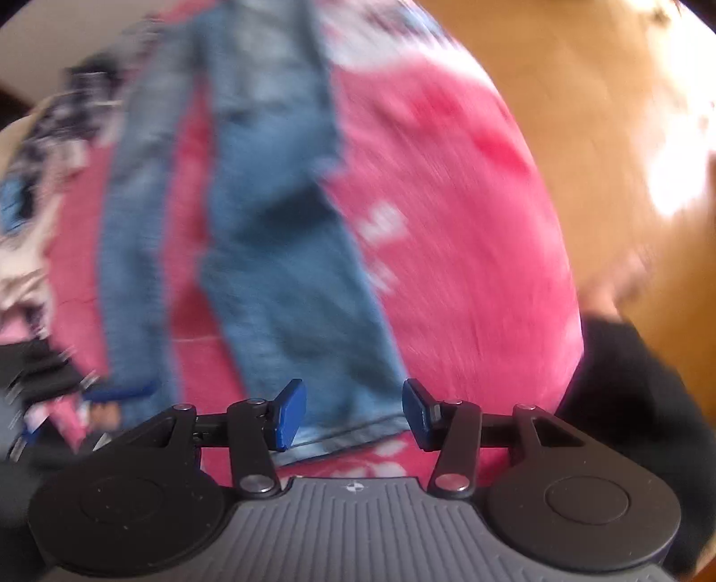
**What depth would a depth sensor at the camera report for the jeans at pixel column 287, row 269 (cm)? Just the number.**
27

**distance camera the point at column 165, row 57
(Unit: cm) Just the number.**
44

**The point at column 341, row 249: less than 60 centimeters from camera?**
yes

**What is the depth value of the point at column 359, row 186 (cm)? Just the number.**
27

**Could you check which is nearer to the camera, the point at column 513, row 152 or the point at column 155, row 170?**
point at column 513, row 152

